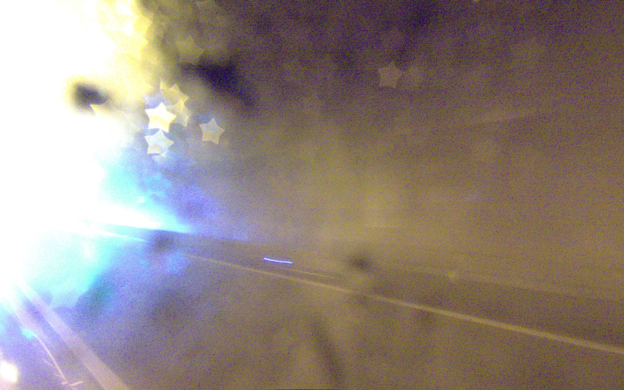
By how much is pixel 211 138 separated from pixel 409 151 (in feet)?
22.6

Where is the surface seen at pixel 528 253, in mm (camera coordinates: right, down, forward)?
(3372, 881, 4929)

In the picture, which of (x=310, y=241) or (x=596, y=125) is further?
(x=310, y=241)

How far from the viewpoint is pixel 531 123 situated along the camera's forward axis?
16.4 ft

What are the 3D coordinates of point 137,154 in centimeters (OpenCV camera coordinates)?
(-796, -179, 1524)

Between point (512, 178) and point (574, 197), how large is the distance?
82cm

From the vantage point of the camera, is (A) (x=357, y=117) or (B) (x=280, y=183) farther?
(B) (x=280, y=183)

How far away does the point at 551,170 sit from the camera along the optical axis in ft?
15.9

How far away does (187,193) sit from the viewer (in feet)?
39.4

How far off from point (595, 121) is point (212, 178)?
978 centimetres

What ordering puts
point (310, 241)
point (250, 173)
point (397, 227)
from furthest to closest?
point (250, 173) > point (310, 241) > point (397, 227)

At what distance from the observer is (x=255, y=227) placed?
30.4 ft

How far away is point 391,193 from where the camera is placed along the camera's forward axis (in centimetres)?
655

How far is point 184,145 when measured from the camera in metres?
12.1

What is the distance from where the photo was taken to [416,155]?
6.23 metres

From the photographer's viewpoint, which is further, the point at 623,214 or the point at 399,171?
the point at 399,171

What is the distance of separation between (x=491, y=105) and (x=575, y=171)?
153 cm

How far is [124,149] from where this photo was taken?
16.1 metres

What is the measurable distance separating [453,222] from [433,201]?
1.65ft

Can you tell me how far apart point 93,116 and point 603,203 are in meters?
16.2

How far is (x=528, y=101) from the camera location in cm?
498

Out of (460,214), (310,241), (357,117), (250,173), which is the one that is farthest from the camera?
(250,173)

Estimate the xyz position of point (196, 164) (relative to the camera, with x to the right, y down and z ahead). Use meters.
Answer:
(-3.98, -1.04, 11.70)
